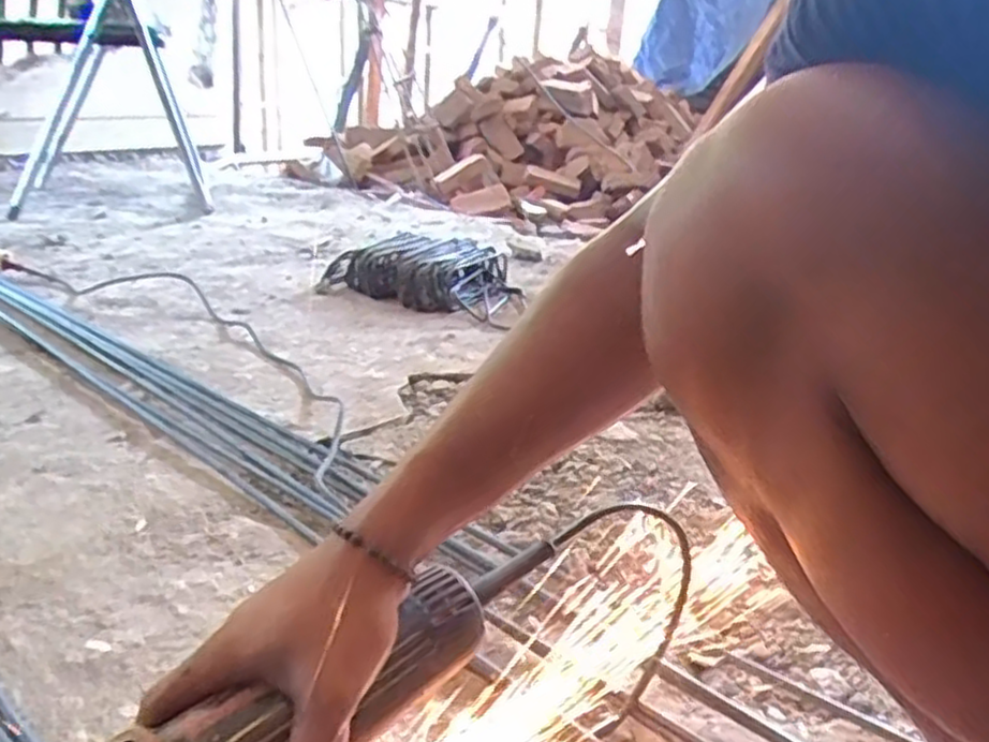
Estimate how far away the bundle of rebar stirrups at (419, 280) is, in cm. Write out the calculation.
Endpoints: (329, 264), (524, 303)
Actual span ≈ 37.3 cm
Span in pixels = √((524 - 329)² + (303 - 264)²) = 199 px
Focal length ≈ 800 px
Distance = focal length × actual span / span in pixels = 800 × 37.3 / 199 = 149.9 cm
